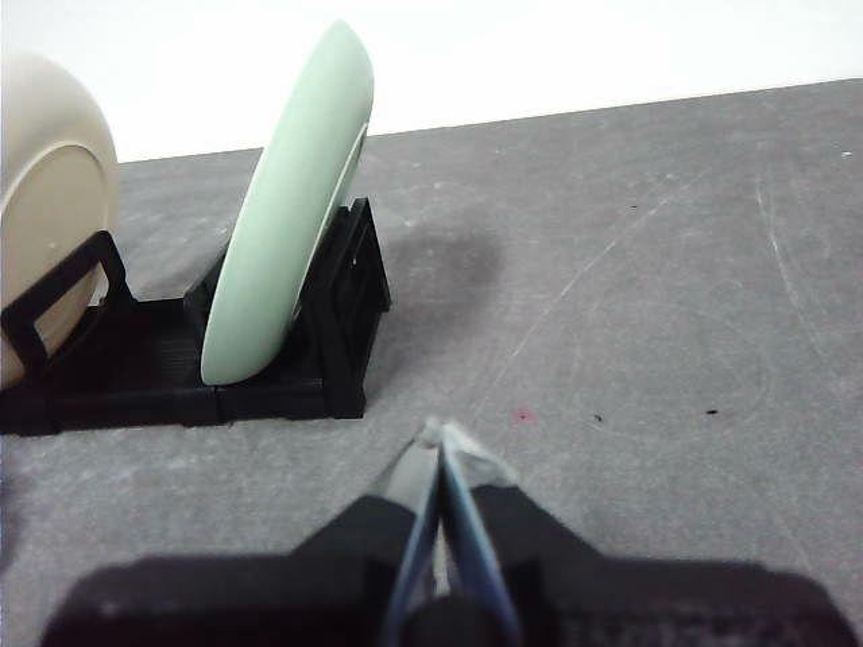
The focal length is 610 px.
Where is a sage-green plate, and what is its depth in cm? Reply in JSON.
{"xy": [306, 165], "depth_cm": 23.9}
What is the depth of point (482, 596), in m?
0.085
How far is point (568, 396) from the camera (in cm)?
31.4
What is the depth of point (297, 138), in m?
0.235
